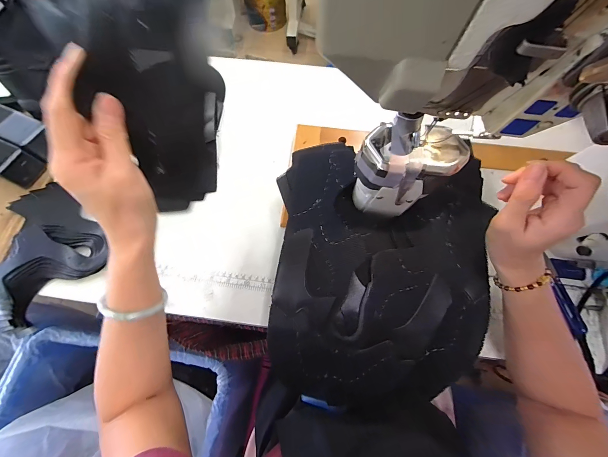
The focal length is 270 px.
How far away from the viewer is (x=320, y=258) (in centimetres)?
33.0

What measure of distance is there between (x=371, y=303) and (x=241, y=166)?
33.0 centimetres

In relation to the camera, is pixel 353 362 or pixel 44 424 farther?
pixel 44 424

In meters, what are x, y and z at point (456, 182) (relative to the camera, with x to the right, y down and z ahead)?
(0.214, -0.064, 0.371)

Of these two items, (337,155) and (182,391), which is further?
(182,391)

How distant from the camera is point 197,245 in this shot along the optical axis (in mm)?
436

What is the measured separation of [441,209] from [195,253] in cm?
37.6

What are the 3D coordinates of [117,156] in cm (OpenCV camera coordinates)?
(-14.4, -5.5, 20.5)

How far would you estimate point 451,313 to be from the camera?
316 millimetres

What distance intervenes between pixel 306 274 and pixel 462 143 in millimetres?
215

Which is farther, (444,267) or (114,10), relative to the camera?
(444,267)

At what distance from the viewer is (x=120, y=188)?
208 millimetres

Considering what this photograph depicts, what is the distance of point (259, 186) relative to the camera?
0.475 metres

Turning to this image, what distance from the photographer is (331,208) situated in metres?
0.354

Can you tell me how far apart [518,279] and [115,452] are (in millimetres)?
453

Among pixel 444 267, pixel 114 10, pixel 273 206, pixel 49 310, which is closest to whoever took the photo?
pixel 114 10

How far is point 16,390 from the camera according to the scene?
1.708 ft

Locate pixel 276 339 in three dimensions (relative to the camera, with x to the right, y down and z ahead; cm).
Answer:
(-3.2, 12.8, 30.6)

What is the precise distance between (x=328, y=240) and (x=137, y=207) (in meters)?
0.209

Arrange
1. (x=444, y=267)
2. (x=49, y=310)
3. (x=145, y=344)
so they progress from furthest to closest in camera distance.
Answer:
(x=49, y=310), (x=444, y=267), (x=145, y=344)

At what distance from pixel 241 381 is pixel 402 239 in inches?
17.37

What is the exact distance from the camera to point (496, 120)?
0.167 metres

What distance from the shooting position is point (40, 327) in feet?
1.865
